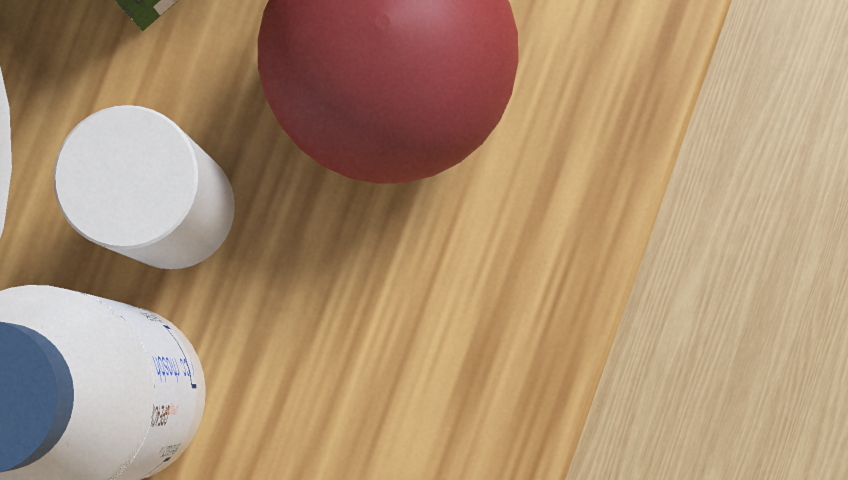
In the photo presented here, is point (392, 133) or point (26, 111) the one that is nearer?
point (392, 133)

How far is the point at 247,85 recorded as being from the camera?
41.6cm

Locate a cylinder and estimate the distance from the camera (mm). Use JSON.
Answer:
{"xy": [143, 188], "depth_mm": 352}

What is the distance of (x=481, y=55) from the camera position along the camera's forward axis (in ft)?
1.176

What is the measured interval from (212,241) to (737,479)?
0.888 meters

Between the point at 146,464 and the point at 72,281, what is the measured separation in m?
0.073

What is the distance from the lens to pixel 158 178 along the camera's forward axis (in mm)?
352

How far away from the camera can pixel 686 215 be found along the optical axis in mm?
1229

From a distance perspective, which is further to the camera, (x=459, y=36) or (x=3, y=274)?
(x=3, y=274)

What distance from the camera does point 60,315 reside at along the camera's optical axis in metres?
0.316

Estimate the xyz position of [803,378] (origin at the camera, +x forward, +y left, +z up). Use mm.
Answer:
(1214, -309, -113)

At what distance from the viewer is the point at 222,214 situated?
1.291ft

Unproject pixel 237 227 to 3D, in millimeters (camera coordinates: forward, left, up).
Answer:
(412, 52, 3)

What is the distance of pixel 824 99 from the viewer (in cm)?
123.6

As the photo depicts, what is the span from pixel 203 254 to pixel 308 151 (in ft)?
0.160

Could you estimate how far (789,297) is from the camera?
4.005ft

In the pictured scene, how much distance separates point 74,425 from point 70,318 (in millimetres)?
24

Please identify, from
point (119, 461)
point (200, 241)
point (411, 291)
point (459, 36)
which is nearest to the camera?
point (119, 461)
